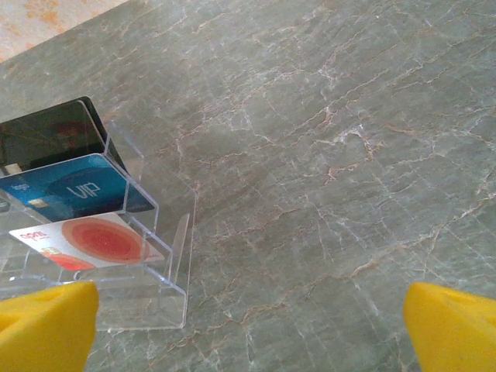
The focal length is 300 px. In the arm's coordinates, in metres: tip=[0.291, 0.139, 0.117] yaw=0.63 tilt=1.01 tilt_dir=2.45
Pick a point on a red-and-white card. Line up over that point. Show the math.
Red-and-white card: at (86, 241)
Going straight down, the gripper lands at: (317, 323)
Offset right in the picture ≈ -0.133 m
Offset up in the picture ≈ 0.049 m
Picture right, in the arm's axes = (cos(yaw), sin(yaw)) = (cos(0.63), sin(0.63)) = (0.808, 0.589)
Picture up, in the arm's axes = (-sin(yaw), cos(yaw)) = (-0.589, 0.808)
Move = offset right × picture right + offset up × picture up = -0.133 × (0.808, 0.589) + 0.049 × (-0.589, 0.808) = (-0.136, -0.039) m
Target = tip + move = (0.291, 0.139) + (-0.136, -0.039) = (0.155, 0.100) m
Distance to move = √((-0.136)² + (-0.039)²) = 0.141 m
Lined up before moving (within 0.02 m)? 0.141 ≥ 0.02, so no
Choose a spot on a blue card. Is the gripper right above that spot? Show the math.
Blue card: at (70, 187)
Going straight down, the gripper lands at: (317, 323)
Offset right in the picture ≈ -0.126 m
Offset up in the picture ≈ 0.075 m
Picture right, in the arm's axes = (cos(yaw), sin(yaw)) = (cos(0.63), sin(0.63)) = (0.808, 0.589)
Picture up, in the arm's axes = (-sin(yaw), cos(yaw)) = (-0.589, 0.808)
Move = offset right × picture right + offset up × picture up = -0.126 × (0.808, 0.589) + 0.075 × (-0.589, 0.808) = (-0.146, -0.014) m
Target = tip + move = (0.291, 0.139) + (-0.146, -0.014) = (0.145, 0.125) m
Distance to move = √((-0.146)² + (-0.014)²) = 0.147 m
Lined up (within 0.02 m)? 0.147 ≥ 0.02, so no
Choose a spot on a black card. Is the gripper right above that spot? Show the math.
Black card: at (50, 132)
Going straight down, the gripper lands at: (317, 323)
Offset right in the picture ≈ -0.126 m
Offset up in the picture ≈ 0.099 m
Picture right, in the arm's axes = (cos(yaw), sin(yaw)) = (cos(0.63), sin(0.63)) = (0.808, 0.589)
Picture up, in the arm's axes = (-sin(yaw), cos(yaw)) = (-0.589, 0.808)
Move = offset right × picture right + offset up × picture up = -0.126 × (0.808, 0.589) + 0.099 × (-0.589, 0.808) = (-0.160, 0.006) m
Target = tip + move = (0.291, 0.139) + (-0.160, 0.006) = (0.131, 0.145) m
Distance to move = √((-0.160)² + 0.006²) = 0.160 m
Lined up (within 0.02 m)? 0.160 ≥ 0.02, so no
